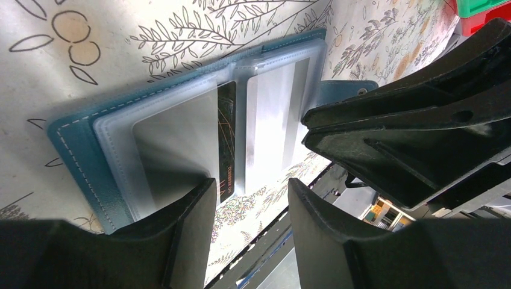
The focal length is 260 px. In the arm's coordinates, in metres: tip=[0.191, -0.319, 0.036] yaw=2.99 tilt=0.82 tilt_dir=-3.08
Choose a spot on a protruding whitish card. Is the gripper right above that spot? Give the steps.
Protruding whitish card: pixel (271, 120)
Where the gripper would land: (233, 165)
Gap right in the picture ≈ 0.026 m
Gap up in the picture ≈ 0.023 m
Picture right, in the arm's axes = (cos(yaw), sin(yaw)) = (cos(2.99), sin(2.99)) = (-0.989, 0.151)
Picture up, in the arm's axes = (-sin(yaw), cos(yaw)) = (-0.151, -0.989)
Move = gap right × picture right + gap up × picture up = 0.026 × (-0.989, 0.151) + 0.023 × (-0.151, -0.989) = (-0.029, -0.019) m
New position = tip + move = (0.191, -0.319) + (-0.029, -0.019) = (0.162, -0.338) m
Distance to move = √((-0.029)² + (-0.019)²) = 0.035 m
Lined up (within 0.02 m)? 0.035 ≥ 0.02, so no
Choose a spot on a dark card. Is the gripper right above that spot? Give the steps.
Dark card: pixel (226, 138)
Where the gripper would land: (233, 165)
Gap right in the picture ≈ -0.004 m
Gap up in the picture ≈ 0.024 m
Picture right, in the arm's axes = (cos(yaw), sin(yaw)) = (cos(2.99), sin(2.99)) = (-0.989, 0.151)
Picture up, in the arm's axes = (-sin(yaw), cos(yaw)) = (-0.151, -0.989)
Move = gap right × picture right + gap up × picture up = -0.004 × (-0.989, 0.151) + 0.024 × (-0.151, -0.989) = (0.000, -0.024) m
New position = tip + move = (0.191, -0.319) + (0.000, -0.024) = (0.191, -0.343) m
Distance to move = √(0.000² + (-0.024)²) = 0.024 m
Lined up (within 0.02 m)? 0.024 ≥ 0.02, so no
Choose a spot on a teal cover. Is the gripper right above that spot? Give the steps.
Teal cover: pixel (78, 156)
Where the gripper would land: (233, 165)
Gap right in the picture ≈ -0.066 m
Gap up in the picture ≈ 0.050 m
Picture right, in the arm's axes = (cos(yaw), sin(yaw)) = (cos(2.99), sin(2.99)) = (-0.989, 0.151)
Picture up, in the arm's axes = (-sin(yaw), cos(yaw)) = (-0.151, -0.989)
Move = gap right × picture right + gap up × picture up = -0.066 × (-0.989, 0.151) + 0.050 × (-0.151, -0.989) = (0.058, -0.059) m
New position = tip + move = (0.191, -0.319) + (0.058, -0.059) = (0.249, -0.378) m
Distance to move = √(0.058² + (-0.059)²) = 0.083 m
Lined up (within 0.02 m)? 0.083 ≥ 0.02, so no
